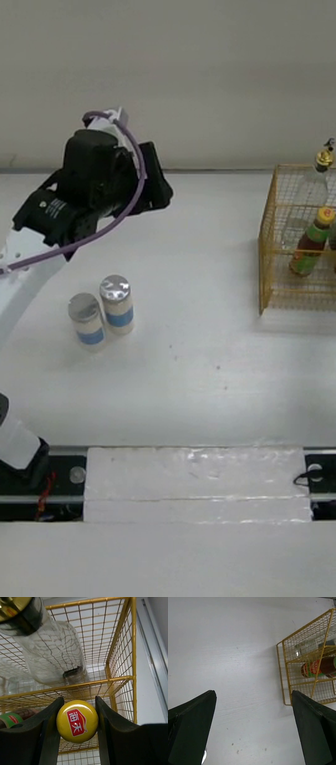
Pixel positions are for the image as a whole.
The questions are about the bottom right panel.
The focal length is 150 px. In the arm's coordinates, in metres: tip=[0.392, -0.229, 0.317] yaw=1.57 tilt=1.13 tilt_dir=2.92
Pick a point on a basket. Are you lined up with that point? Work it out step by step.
Basket: at (286, 672)
Spot straight below the gripper: (212, 701)
Error right in the image ≈ 0.221 m
Error up in the image ≈ 0.095 m
Image right, in the arm's axes = (cos(yaw), sin(yaw)) = (cos(1.57), sin(1.57)) = (0.001, 1.000)
Image up, in the arm's axes = (-sin(yaw), cos(yaw)) = (-1.000, 0.001)
Move = error right · image right + error up · image up = 0.221 · (0.001, 1.000) + 0.095 · (-1.000, 0.001) = (-0.095, 0.221) m
Goal = tip + move = (0.392, -0.229) + (-0.095, 0.221) = (0.297, -0.008) m
Length of the move = √((-0.095)² + 0.221²) = 0.241 m
Lined up (within 0.02 m)? 0.241 ≥ 0.02, so no
